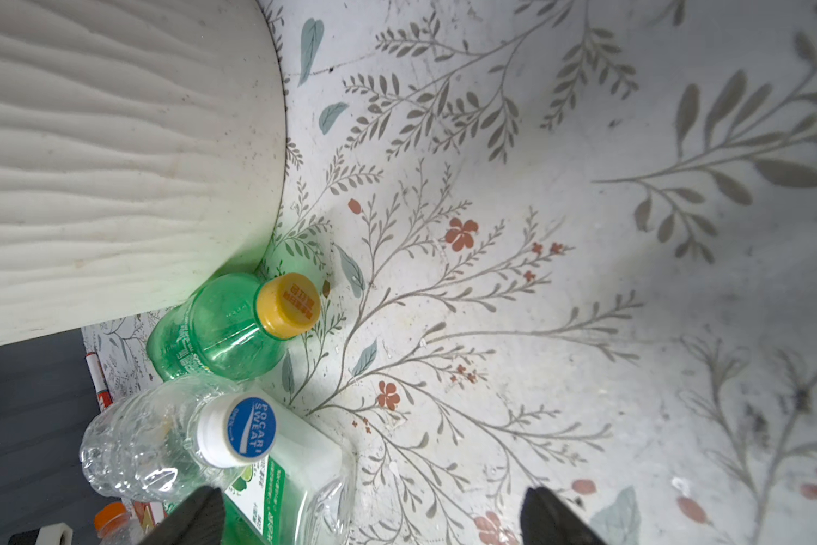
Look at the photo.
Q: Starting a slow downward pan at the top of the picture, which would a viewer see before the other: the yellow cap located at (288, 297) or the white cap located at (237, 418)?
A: The yellow cap
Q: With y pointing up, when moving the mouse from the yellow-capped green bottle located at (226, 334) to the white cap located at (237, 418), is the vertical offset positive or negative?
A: Negative
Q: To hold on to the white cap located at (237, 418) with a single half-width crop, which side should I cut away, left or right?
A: Right
